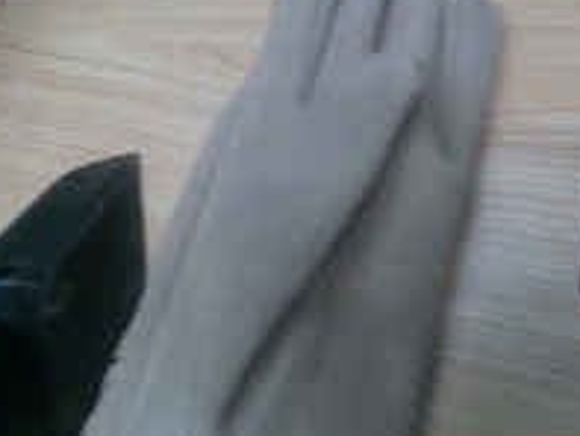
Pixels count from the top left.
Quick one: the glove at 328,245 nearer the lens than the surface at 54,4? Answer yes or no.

Yes.

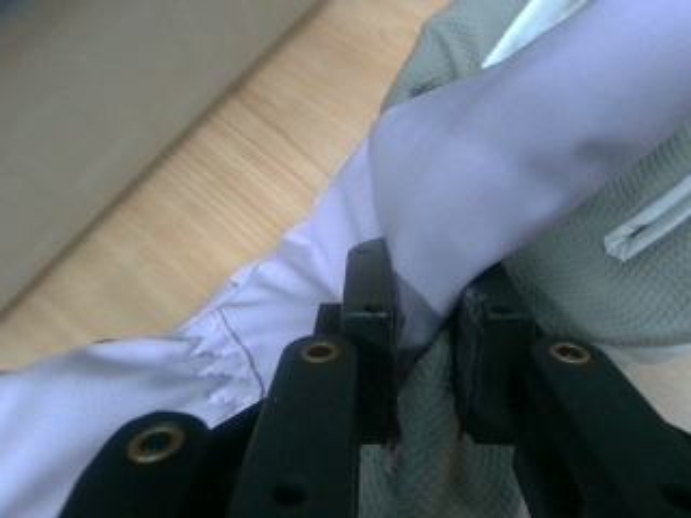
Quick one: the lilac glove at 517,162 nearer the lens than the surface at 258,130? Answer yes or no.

Yes.

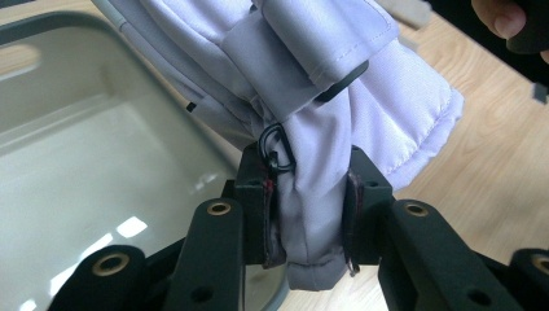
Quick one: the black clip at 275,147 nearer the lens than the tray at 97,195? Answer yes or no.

Yes.

